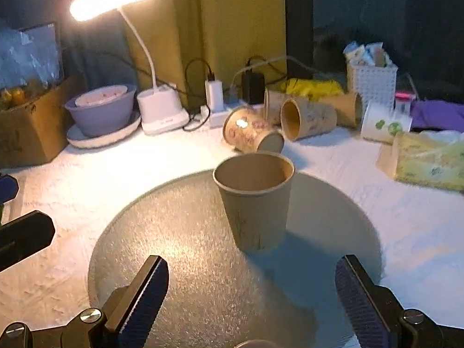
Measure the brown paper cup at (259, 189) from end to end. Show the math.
True span ≈ 9.4 cm
Endpoints: (247, 153), (278, 244)
Apparent span = √((278 - 247)² + (244 - 153)²) = 96 px
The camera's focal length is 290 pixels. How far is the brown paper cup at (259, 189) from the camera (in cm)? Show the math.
Distance from the camera = focal length · true span / apparent span = 290 · 9.4 / 96 = 28.4 cm
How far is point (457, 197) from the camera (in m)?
0.32
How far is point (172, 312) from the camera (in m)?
0.23
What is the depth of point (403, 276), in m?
0.24
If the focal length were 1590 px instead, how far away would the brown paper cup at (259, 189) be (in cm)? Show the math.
Distance from the camera = focal length · true span / apparent span = 1590 · 9.4 / 96 = 155.7 cm
